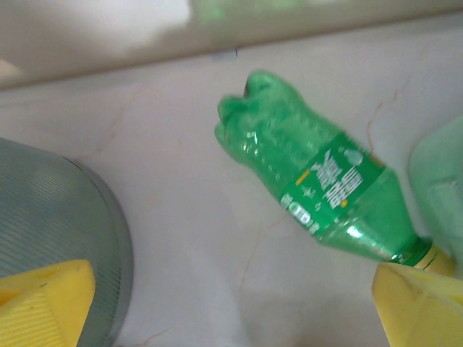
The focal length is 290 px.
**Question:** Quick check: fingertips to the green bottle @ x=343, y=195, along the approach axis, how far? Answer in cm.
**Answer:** 5.9 cm.

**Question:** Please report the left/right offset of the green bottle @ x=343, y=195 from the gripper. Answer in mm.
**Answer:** It comes to 57 mm right.

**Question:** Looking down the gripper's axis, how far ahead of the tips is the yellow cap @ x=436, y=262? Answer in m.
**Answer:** I'd say 0.044 m.

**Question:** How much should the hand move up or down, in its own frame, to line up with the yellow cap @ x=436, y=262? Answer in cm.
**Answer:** Move 3.6 cm down.

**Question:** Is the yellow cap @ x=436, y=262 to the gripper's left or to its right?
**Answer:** Looks like right.

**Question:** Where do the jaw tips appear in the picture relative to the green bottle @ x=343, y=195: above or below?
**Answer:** The jaw tips appear below the green bottle @ x=343, y=195 in the picture.

